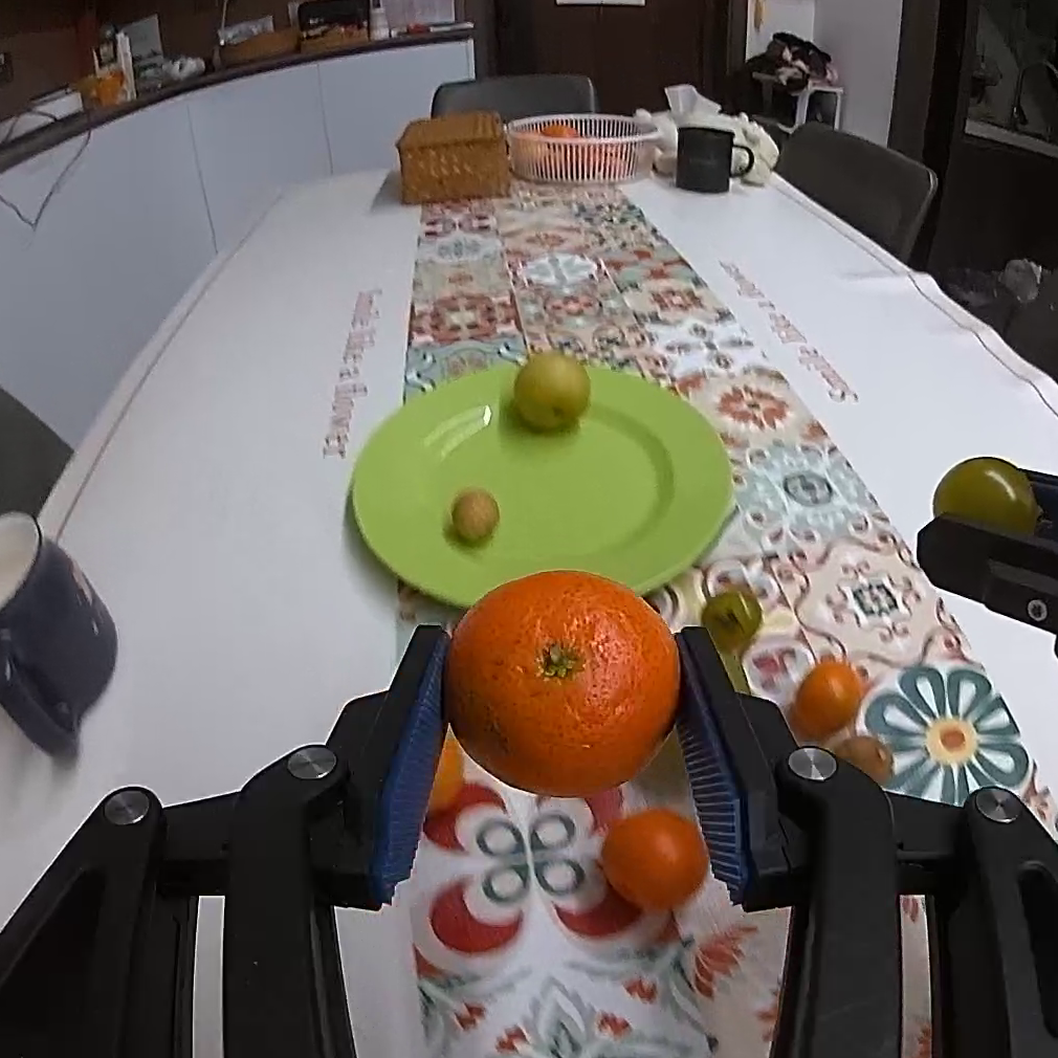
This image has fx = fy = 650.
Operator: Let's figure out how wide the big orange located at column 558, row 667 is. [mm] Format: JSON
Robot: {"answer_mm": 38}
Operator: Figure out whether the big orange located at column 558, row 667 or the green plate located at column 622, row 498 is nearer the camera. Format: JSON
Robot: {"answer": "big orange"}
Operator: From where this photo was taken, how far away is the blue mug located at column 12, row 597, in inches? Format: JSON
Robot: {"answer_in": 8.3}
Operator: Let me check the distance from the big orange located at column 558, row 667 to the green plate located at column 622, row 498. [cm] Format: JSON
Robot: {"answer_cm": 28.3}
